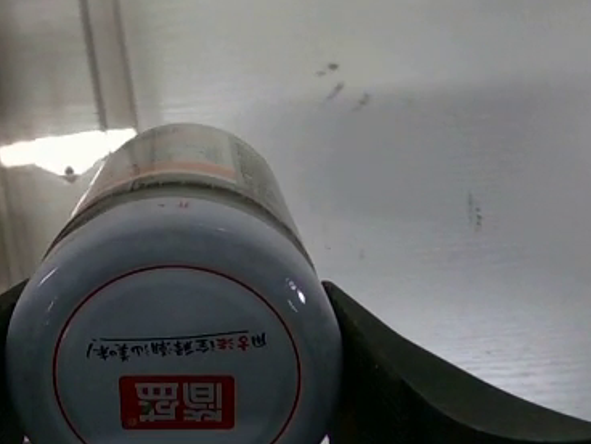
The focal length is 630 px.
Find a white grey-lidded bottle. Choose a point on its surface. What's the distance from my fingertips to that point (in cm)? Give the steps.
Where the fingertips would meet: at (178, 292), depth ~ 14.9 cm
White grey-lidded bottle: at (174, 337), depth ~ 10.8 cm
Ahead = object depth - fingertip depth = 10.8 - 14.9 = -4.1 cm
Right of the fingertips ~ 0.1 cm
Down from the fingertips ~ 0.2 cm
Total distance = sqrt(ahead**2 + right**2 + down**2) = sqrt((-4.1)**2 + 0.1**2 + 0.2**2) = 4.1 cm
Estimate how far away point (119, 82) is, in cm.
31.4
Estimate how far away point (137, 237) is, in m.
0.103
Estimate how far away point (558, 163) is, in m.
0.295
